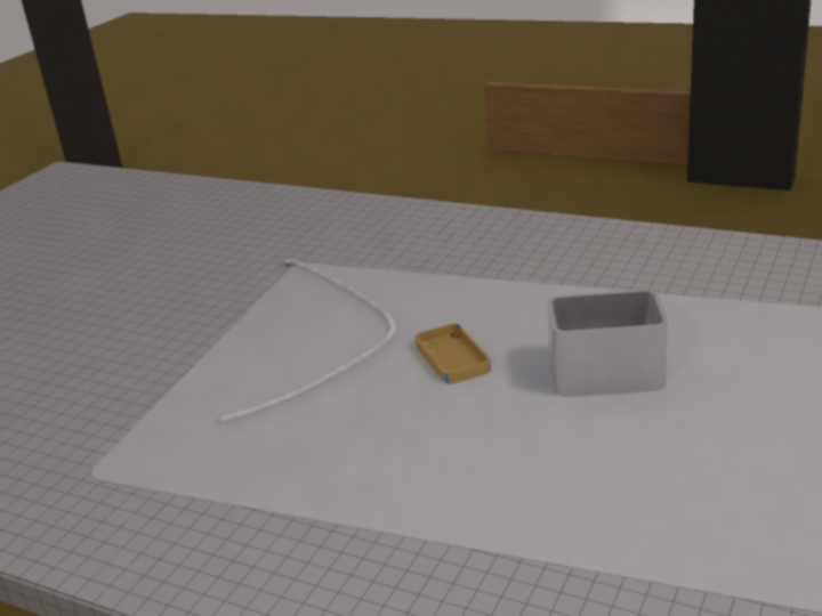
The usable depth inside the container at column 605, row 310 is 5.2 centimetres.
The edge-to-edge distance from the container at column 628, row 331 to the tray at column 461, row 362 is 4.6 centimetres.
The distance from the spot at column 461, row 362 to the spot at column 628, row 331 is 14.4 centimetres.
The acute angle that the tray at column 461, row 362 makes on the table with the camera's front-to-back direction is 18 deg.
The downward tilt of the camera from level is 29 deg.
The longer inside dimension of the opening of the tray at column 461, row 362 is 6.6 centimetres.
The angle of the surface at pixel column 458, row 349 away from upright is 90 deg.
